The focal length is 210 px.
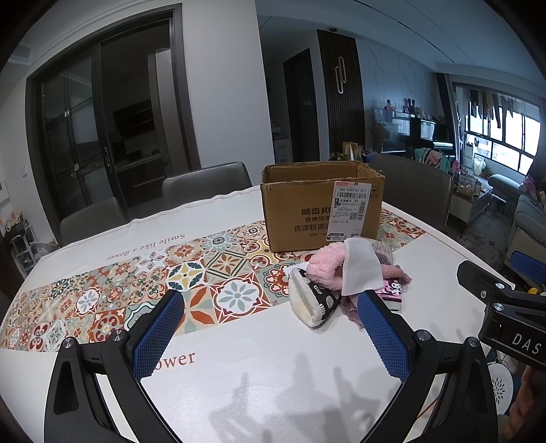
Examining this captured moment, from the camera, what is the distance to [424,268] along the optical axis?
32.5cm

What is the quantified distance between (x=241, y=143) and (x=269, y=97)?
2895 mm

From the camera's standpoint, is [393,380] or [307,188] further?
[307,188]

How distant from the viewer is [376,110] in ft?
8.030

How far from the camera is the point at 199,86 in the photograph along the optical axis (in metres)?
1.168

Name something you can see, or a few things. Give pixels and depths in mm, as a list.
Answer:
- white cloth (359,269): 269 mm
- black-and-cream patterned pouch (314,301): 258 mm
- tiled-pattern runner (136,276): 403 mm
- open cardboard box (322,208): 372 mm

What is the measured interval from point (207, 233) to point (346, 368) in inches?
17.84

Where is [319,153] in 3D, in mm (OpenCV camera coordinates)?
(717, -1150, 2887)

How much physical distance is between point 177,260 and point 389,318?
0.454m

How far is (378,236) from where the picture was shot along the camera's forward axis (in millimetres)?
438

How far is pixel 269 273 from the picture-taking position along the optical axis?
0.379m

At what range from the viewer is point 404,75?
2.345 metres

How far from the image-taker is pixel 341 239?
408mm

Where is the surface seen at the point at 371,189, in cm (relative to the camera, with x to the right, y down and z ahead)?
(18.5, -7.7, 35.0)

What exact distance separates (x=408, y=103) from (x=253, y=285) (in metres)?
4.114

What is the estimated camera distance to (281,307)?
309 millimetres

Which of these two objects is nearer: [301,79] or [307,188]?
[307,188]
